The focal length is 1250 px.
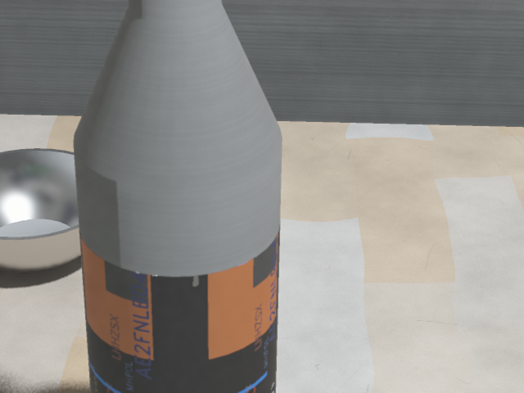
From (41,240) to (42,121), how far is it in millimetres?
216

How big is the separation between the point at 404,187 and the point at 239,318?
354 millimetres

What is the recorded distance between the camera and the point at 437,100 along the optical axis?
1.048 metres

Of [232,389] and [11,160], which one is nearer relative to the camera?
[232,389]

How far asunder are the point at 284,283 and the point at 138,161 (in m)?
0.290

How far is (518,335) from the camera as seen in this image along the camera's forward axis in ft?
2.184

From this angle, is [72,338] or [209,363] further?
[72,338]

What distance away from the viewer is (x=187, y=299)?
44.9 cm

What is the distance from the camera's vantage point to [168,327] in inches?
17.91

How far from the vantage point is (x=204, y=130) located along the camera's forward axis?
16.71 inches

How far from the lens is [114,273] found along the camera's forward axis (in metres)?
0.451

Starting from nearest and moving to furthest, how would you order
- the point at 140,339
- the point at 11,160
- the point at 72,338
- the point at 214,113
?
the point at 214,113 → the point at 140,339 → the point at 72,338 → the point at 11,160

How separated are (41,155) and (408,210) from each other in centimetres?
22.6

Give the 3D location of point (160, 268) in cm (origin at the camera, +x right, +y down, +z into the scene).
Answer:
(-3.6, 2.6, 44.2)

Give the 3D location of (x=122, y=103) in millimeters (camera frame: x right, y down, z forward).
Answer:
(-47, -32, 427)

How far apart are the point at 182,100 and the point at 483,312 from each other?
31.5 centimetres

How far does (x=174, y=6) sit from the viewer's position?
1.362ft

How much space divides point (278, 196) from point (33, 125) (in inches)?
17.16

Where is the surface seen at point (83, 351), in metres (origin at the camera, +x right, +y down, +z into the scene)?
(-0.092, 0.080, 0.648)

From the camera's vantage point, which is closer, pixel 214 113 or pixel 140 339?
pixel 214 113

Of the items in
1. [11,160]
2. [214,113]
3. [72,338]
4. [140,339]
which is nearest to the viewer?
[214,113]

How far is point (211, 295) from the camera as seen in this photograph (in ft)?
1.478

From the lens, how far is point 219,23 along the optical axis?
16.78 inches
